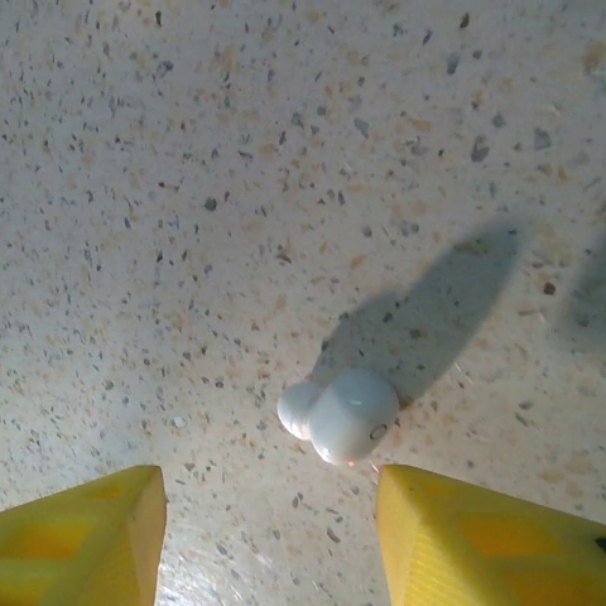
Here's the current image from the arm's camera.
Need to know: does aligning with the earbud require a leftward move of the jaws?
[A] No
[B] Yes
[A]
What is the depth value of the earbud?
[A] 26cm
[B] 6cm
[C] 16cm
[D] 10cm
[D]
